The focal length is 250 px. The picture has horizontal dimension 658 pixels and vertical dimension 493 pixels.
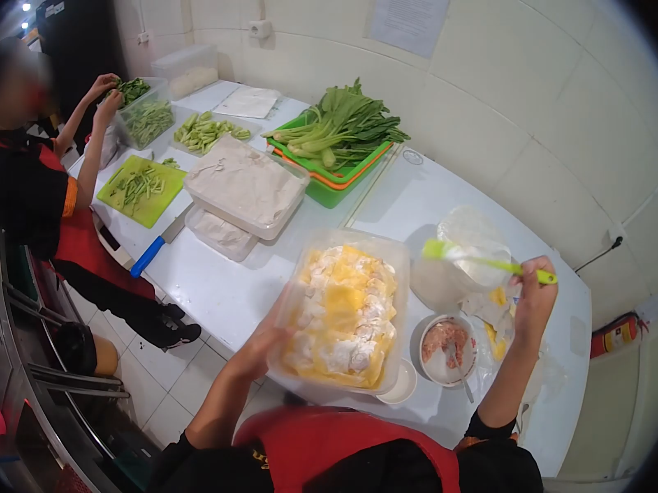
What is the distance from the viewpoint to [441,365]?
1.529 feet

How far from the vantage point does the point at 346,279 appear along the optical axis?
0.365m

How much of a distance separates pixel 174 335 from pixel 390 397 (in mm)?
1271

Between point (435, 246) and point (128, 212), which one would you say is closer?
point (435, 246)

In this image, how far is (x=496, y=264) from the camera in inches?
10.63

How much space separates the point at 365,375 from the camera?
0.300 meters

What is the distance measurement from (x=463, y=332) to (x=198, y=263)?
0.624 meters

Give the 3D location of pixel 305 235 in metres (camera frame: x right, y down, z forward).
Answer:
(-0.055, -0.027, 0.592)

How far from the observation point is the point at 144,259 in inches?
19.45

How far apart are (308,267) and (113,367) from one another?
1.625m

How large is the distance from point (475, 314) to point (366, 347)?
0.391 metres

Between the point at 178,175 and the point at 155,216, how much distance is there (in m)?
0.147

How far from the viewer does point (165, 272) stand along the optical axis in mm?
508

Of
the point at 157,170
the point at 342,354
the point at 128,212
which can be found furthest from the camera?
the point at 157,170

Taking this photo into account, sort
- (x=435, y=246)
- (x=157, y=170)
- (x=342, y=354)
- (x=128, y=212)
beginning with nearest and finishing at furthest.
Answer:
1. (x=342, y=354)
2. (x=435, y=246)
3. (x=128, y=212)
4. (x=157, y=170)

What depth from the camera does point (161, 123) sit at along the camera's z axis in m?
0.706

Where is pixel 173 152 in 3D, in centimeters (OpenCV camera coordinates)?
(-51.5, -31.7, 68.7)

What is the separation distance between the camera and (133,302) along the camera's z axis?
3.800 ft

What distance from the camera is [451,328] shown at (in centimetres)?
46.9

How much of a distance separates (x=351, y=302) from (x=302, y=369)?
0.112m

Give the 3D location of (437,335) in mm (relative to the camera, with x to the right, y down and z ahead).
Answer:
(219, 177, 452)

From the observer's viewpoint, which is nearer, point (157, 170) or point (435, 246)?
point (435, 246)
